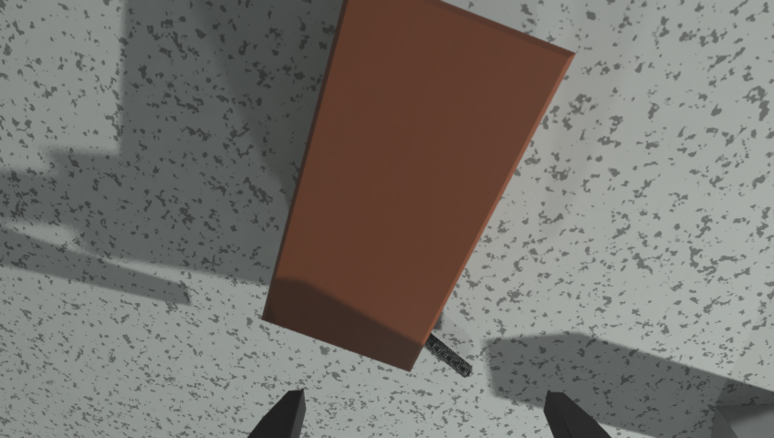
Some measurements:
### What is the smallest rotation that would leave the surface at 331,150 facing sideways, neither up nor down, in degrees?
90 degrees.

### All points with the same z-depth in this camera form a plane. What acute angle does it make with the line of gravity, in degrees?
64 degrees.

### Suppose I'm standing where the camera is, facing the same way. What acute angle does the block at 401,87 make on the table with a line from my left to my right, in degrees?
71 degrees.

